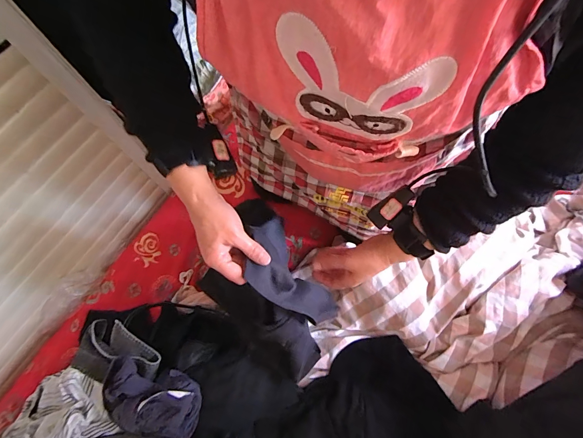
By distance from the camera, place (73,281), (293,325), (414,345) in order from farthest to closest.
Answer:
(73,281) → (414,345) → (293,325)

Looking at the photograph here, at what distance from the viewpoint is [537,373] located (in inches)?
23.80

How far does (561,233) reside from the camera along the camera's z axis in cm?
73.3

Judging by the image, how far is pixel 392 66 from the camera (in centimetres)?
18.9

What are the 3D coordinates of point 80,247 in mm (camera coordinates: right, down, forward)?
(-524, 73, 805)

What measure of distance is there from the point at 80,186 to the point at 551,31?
842 millimetres

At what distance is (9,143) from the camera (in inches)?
23.03

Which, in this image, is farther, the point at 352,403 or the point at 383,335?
the point at 383,335

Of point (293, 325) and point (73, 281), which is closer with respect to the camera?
point (293, 325)

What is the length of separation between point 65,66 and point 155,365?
59.5cm

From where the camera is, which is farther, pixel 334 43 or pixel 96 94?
pixel 96 94

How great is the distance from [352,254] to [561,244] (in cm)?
59.4

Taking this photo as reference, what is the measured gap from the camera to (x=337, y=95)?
23.9cm

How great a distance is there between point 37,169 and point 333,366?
727 millimetres

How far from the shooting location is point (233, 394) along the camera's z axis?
589mm

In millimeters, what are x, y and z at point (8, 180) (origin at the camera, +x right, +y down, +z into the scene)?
(-526, -70, 609)

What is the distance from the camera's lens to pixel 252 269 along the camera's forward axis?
0.403 metres

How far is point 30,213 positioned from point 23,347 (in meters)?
0.362

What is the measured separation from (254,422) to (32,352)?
622 millimetres

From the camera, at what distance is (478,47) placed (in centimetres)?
17.3

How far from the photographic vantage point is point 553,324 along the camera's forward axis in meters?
0.658

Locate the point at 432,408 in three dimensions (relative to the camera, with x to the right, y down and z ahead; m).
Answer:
(0.273, 0.365, 0.592)

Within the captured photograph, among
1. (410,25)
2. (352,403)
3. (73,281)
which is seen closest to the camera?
(410,25)
